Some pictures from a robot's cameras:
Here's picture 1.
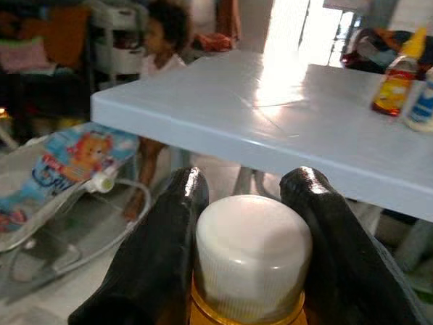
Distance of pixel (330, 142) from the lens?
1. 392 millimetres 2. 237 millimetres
1

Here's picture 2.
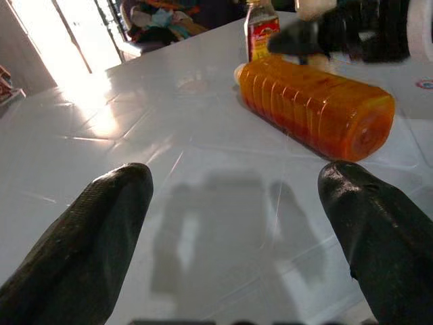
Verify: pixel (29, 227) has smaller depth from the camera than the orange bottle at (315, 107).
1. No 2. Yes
1

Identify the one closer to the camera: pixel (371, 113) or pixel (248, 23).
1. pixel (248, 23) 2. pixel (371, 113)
2

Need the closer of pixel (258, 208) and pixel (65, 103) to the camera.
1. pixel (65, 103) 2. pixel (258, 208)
2

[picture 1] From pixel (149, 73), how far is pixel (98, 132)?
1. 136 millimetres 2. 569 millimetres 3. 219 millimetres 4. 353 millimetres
4

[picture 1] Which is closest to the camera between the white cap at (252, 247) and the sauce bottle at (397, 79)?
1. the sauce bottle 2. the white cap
2

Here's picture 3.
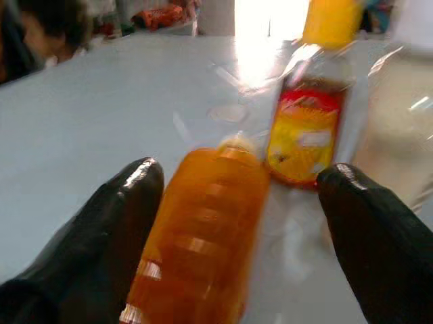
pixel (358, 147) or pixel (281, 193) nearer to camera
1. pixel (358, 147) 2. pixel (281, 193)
1

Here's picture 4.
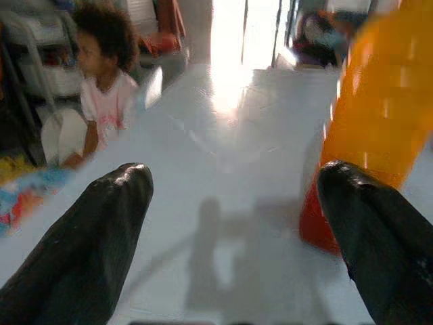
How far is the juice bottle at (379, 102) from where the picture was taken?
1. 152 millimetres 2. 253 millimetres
1

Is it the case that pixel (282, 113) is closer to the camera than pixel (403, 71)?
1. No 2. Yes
1

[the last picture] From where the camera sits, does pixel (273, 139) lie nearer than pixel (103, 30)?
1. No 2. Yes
2

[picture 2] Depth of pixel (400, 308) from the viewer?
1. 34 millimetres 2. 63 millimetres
2

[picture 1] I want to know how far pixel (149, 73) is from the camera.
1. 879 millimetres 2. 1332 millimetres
2

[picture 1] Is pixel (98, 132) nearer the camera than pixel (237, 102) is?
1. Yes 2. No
2

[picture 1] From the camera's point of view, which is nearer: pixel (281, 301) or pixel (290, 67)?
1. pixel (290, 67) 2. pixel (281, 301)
2

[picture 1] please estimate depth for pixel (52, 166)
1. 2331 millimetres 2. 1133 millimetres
2

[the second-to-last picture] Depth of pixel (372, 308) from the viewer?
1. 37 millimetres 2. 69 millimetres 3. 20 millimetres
2

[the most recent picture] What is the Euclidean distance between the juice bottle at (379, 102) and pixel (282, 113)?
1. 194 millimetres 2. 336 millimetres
2

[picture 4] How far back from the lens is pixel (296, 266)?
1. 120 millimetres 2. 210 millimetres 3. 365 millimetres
2

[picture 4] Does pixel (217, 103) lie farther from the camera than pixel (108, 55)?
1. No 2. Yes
1

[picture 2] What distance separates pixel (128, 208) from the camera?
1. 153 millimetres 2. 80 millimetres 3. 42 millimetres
2

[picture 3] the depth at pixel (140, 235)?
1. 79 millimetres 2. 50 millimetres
1

